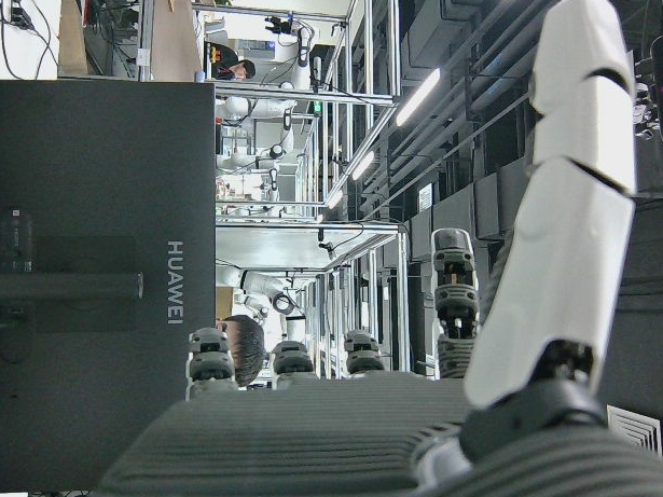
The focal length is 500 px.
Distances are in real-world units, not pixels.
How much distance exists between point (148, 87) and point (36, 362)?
385 millimetres

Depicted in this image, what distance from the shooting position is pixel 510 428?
6.7 cm

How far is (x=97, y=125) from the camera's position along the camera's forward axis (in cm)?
65.1

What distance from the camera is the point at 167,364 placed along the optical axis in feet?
2.156

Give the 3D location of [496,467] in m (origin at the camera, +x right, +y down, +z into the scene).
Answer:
(0.020, 0.026, 0.059)

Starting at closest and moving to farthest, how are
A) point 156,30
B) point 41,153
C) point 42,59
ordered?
point 41,153
point 42,59
point 156,30

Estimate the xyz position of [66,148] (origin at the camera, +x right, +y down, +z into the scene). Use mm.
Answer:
(-343, -130, 645)

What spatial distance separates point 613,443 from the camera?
60mm

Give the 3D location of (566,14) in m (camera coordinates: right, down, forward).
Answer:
(0.044, -0.043, 0.092)

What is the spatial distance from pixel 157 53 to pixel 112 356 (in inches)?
80.24

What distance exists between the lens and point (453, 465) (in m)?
0.069

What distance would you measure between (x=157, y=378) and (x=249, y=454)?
62.2 cm

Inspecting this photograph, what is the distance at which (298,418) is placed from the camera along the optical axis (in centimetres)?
8.4

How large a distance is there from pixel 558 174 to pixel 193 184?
24.67 inches

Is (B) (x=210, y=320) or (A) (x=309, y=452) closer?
(A) (x=309, y=452)

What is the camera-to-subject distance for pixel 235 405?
10.3 centimetres

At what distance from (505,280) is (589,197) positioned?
1.8 centimetres

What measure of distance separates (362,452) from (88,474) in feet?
2.313

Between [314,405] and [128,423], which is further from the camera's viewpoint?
[128,423]

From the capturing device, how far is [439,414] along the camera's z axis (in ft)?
0.284

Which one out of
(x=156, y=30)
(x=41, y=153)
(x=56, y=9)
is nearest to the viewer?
(x=41, y=153)

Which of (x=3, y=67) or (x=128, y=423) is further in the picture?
(x=3, y=67)

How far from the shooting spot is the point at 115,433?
64.8 centimetres
